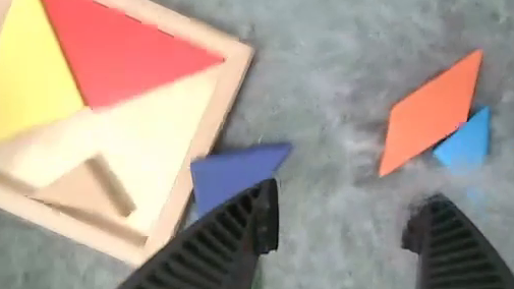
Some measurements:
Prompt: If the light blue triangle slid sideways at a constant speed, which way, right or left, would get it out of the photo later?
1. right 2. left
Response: 2.

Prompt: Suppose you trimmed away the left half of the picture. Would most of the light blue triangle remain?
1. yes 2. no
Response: 1.

